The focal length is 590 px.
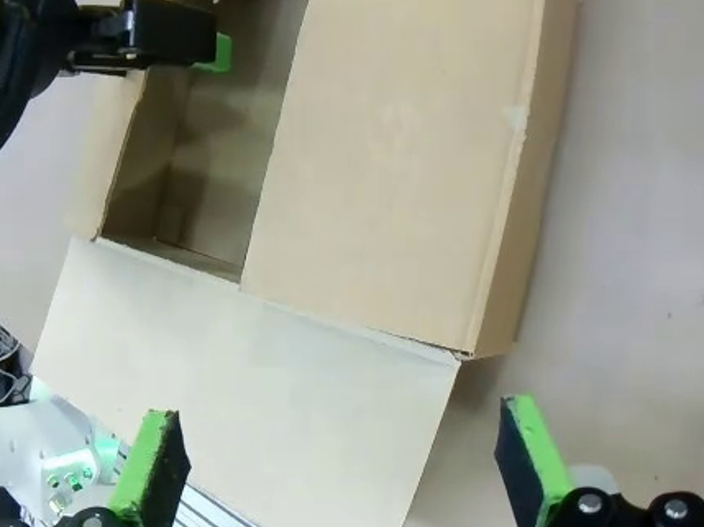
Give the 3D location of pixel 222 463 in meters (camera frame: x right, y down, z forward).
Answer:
(-0.078, 0.122, 0.341)

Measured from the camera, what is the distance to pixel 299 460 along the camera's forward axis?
0.318 m

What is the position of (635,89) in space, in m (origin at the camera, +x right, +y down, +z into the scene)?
(0.187, -0.112, 0.345)

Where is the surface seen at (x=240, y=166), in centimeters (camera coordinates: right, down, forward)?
(-9.5, -8.3, 49.5)

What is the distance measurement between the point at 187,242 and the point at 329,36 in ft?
0.918

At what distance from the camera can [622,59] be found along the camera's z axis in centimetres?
35.0

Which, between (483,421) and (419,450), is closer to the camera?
(419,450)

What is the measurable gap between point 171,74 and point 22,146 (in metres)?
0.329

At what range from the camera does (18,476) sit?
66.5 cm

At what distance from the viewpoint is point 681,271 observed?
32.6cm

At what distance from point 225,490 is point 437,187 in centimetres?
21.5

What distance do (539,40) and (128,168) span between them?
36.7 centimetres

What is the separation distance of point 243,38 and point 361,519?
41.4 centimetres

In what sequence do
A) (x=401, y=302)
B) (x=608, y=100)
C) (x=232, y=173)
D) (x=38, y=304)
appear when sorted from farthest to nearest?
(x=38, y=304), (x=232, y=173), (x=608, y=100), (x=401, y=302)

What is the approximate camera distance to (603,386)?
1.131 ft

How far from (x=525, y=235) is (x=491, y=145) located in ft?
0.248

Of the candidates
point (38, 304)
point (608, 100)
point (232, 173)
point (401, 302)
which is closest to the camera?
point (401, 302)

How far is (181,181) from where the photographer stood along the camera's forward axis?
1.737 ft

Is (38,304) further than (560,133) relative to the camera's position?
Yes

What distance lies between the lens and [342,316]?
0.291 meters

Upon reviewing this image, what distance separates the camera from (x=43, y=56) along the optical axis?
0.755 feet

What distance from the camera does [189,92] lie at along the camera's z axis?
0.534m

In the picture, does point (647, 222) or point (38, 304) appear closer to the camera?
point (647, 222)
